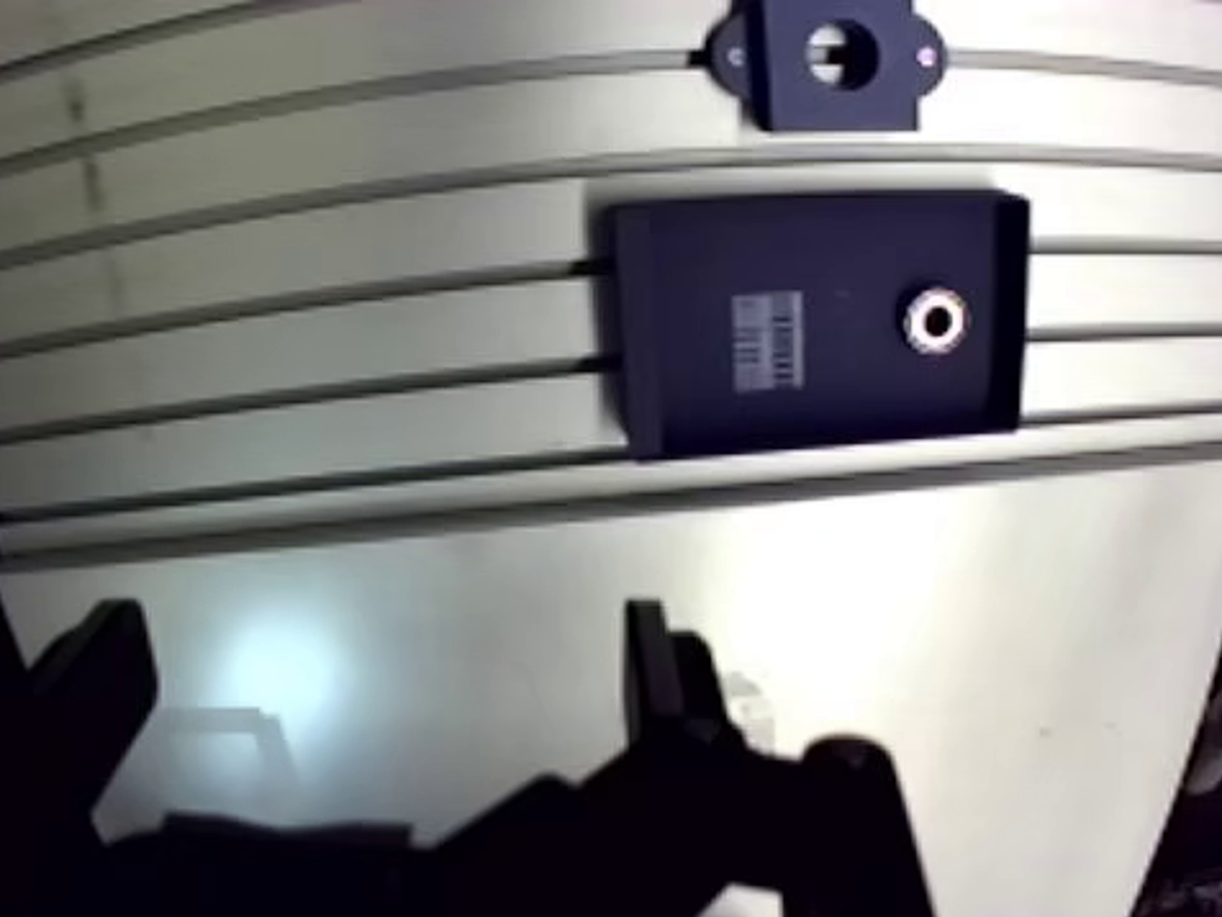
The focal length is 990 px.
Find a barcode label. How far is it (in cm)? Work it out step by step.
Position in the image: (768, 314)
Edges: (766, 294), (769, 389)
Size in the image = √((769 - 766)² + (389 - 294)²) = 95 px
Actual size ≈ 4.9 cm
Distance = focal length · actual size / size in the image = 990 · 4.9 / 95 = 51.1 cm
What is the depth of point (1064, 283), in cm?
47.7
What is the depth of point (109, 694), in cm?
15.1
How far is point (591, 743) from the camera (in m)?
0.582
